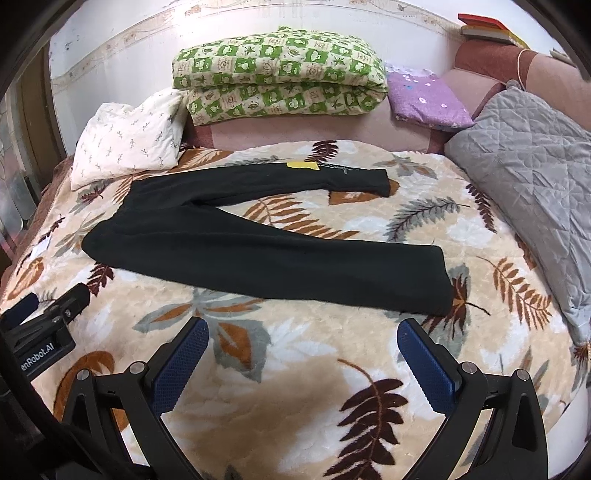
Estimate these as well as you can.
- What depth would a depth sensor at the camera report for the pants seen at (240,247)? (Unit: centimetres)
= 27.4
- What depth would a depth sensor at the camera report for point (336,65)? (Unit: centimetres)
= 33.7
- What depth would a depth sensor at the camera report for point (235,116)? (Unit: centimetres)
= 46.2
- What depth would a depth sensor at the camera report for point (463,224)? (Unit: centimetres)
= 32.9
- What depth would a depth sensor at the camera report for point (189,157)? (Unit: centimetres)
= 49.5
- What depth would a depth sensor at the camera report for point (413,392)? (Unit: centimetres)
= 15.9
